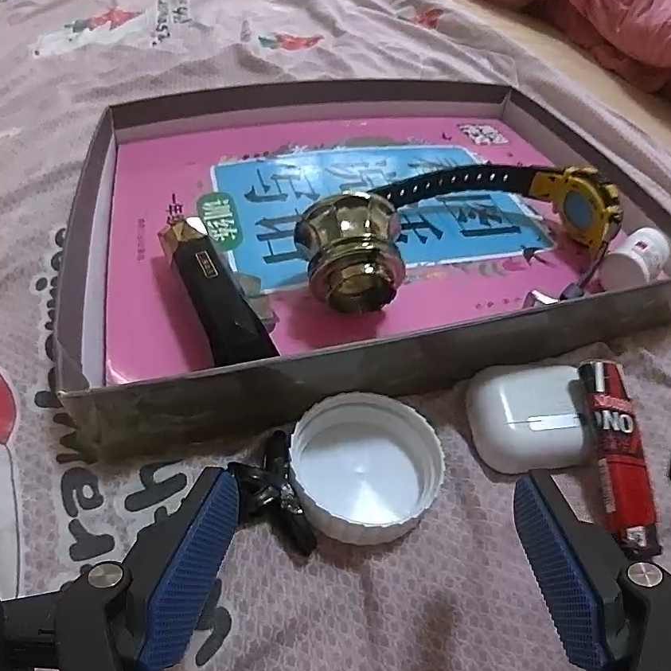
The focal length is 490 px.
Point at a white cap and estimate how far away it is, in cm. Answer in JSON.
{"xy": [368, 460], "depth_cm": 15.8}
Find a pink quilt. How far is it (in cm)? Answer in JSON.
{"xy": [660, 11], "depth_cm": 51.8}
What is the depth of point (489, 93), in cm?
34.3
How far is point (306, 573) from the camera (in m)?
0.135
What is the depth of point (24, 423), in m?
0.141
